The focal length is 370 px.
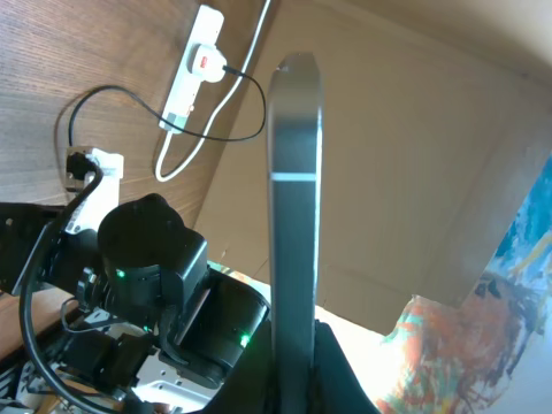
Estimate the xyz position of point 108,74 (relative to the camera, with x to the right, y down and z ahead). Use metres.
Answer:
(-0.196, -0.156, 0.446)

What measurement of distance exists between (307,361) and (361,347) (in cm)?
285.6

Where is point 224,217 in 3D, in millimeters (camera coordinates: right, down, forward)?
(-145, 31, 1076)

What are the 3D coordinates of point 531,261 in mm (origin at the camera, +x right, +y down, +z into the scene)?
(1729, 369, 2410)

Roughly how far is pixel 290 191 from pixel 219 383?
27.9cm

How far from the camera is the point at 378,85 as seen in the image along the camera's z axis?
3.068 ft

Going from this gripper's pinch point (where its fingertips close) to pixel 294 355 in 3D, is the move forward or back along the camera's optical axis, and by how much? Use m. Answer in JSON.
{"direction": "back", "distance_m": 0.022}

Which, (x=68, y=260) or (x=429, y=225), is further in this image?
(x=429, y=225)

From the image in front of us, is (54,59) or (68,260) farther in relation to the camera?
(54,59)

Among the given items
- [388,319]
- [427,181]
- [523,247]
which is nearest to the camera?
[427,181]

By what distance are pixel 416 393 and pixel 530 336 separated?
0.901 meters

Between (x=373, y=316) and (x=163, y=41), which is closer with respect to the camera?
(x=163, y=41)

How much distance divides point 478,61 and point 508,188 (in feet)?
1.089

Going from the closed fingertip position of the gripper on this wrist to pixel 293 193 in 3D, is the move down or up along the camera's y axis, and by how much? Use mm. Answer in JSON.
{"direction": "up", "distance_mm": 36}

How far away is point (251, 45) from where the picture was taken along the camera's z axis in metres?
0.866

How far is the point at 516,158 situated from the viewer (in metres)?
0.922

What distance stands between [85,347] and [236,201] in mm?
560

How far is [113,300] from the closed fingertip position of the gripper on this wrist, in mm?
254

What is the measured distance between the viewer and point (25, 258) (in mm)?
299

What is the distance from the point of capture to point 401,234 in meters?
1.005

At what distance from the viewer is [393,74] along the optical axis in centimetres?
92.5

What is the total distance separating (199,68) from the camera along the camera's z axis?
0.578 meters

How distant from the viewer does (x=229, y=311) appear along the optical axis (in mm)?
319

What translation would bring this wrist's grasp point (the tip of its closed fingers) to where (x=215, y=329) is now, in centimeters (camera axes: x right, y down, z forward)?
(-5.3, 6.7, 21.3)

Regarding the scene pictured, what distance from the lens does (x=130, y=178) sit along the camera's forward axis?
0.606 metres

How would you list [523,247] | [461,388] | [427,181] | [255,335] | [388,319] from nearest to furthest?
[255,335]
[427,181]
[388,319]
[523,247]
[461,388]

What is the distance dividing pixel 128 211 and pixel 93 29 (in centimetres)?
24.0
